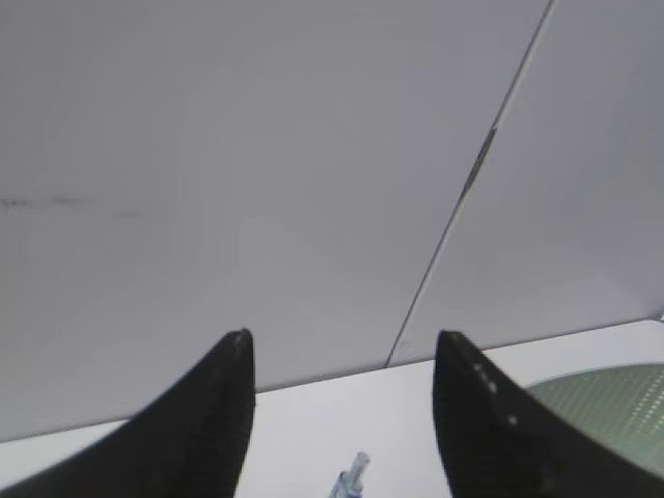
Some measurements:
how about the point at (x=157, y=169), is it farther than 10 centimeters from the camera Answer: Yes
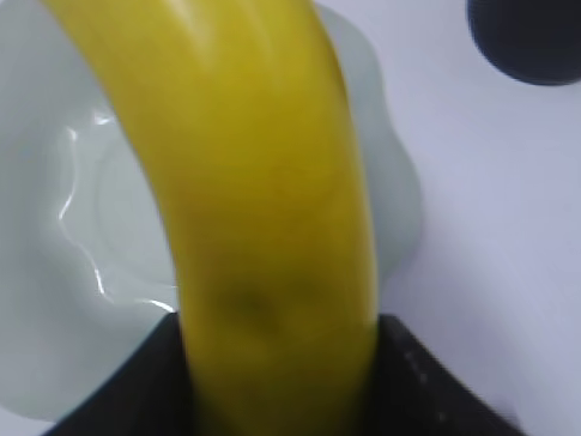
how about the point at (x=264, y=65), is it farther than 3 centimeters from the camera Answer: Yes
